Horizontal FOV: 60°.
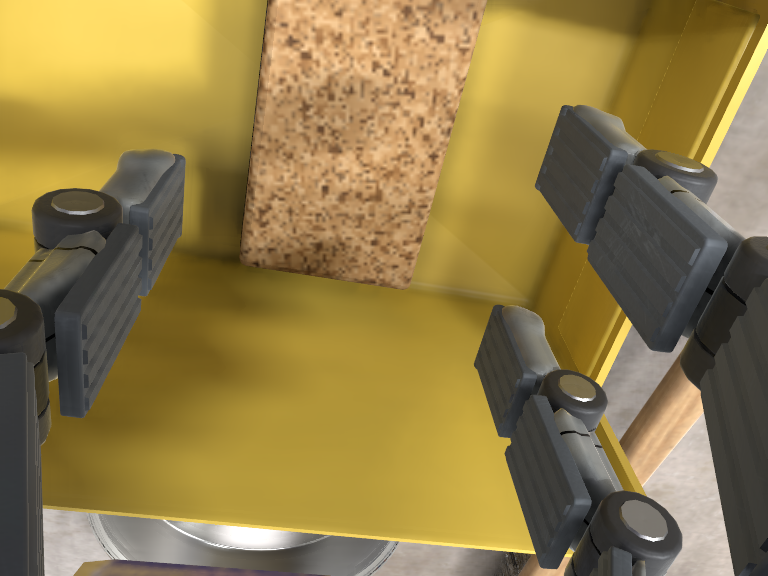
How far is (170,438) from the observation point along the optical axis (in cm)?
18.1

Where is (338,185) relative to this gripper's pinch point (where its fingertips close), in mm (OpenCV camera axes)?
(-9, -26, 71)

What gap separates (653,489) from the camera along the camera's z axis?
15.01 inches

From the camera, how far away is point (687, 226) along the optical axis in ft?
0.321

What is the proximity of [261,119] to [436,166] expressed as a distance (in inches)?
2.26

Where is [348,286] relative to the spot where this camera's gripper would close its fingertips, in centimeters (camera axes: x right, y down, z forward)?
(-0.8, 0.7, 11.8)

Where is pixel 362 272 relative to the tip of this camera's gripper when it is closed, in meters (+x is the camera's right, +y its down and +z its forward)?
(-0.001, 0.002, 0.089)

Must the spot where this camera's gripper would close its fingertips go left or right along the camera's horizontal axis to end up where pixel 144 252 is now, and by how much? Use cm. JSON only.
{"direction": "left", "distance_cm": 4.0}

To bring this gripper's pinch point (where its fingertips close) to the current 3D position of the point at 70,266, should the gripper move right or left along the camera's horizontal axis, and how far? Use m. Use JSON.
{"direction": "left", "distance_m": 0.043}

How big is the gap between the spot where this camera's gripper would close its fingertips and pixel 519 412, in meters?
0.054

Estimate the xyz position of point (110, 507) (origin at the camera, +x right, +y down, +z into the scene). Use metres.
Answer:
(-0.066, 0.053, 0.160)

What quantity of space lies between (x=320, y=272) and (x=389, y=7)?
0.090 metres

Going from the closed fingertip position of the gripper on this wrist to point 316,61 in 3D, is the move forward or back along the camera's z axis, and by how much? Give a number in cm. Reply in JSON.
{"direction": "forward", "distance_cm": 5.0}

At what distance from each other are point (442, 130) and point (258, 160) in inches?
2.33

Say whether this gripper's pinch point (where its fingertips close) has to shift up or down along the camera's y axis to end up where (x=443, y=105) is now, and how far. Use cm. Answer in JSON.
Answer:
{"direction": "up", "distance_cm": 4.9}

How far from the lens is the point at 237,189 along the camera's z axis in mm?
247

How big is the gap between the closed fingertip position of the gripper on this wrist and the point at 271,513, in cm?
7.2

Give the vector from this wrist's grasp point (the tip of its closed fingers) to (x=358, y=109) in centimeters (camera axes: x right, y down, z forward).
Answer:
(-0.2, -4.8, 5.8)

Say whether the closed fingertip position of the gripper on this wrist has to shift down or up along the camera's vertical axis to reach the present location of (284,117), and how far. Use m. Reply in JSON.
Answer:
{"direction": "up", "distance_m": 0.045}

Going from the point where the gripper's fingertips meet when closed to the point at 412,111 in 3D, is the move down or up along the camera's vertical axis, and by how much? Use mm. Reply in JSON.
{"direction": "up", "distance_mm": 48}
